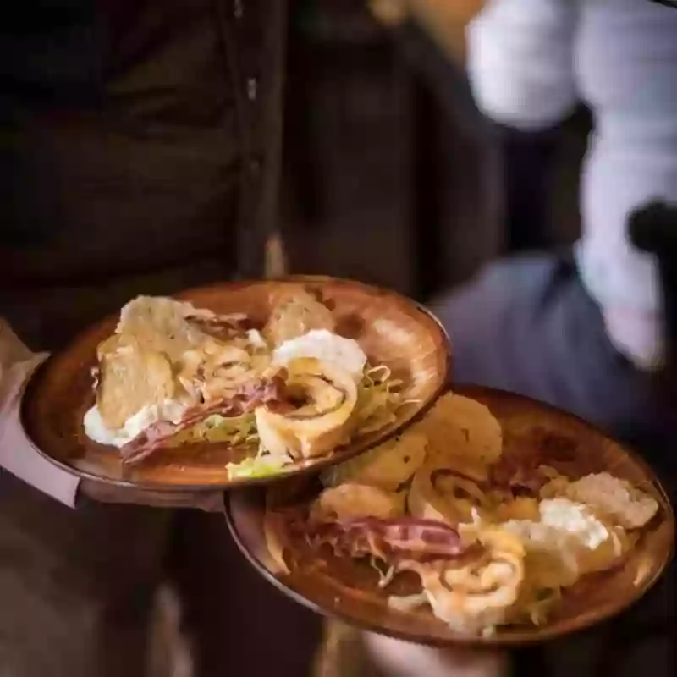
the ham slice at (388,538) span across:
0.025m
the sliced cured meat at (203,412) z-depth:
0.922m
the wooden plate at (207,463) estimated length:
0.271m
the ham slice at (388,538) measured length:
0.097m
the sliced cured meat at (203,412) longest visible dimension:
0.108m
